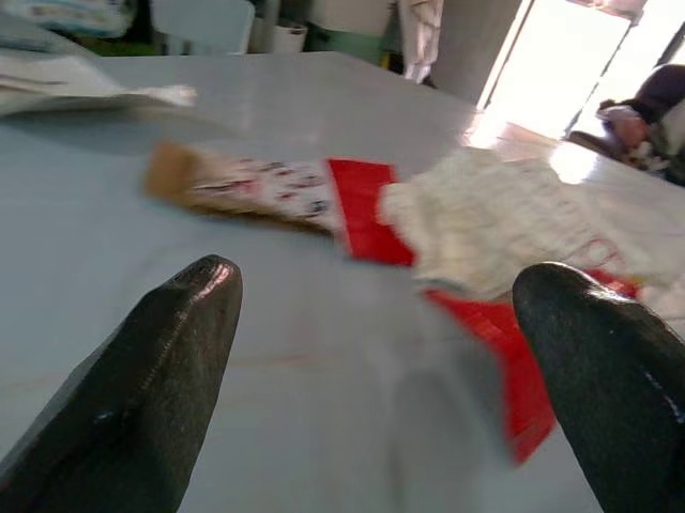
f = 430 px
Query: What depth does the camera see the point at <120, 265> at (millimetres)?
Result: It's 194 mm away.
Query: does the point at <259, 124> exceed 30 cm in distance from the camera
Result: yep
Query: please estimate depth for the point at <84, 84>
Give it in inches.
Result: 12.9 in from the camera.
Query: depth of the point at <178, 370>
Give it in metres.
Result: About 0.067 m from the camera.
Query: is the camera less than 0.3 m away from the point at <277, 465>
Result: yep
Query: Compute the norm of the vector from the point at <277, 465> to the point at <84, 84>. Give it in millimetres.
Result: Best guess: 319 mm.
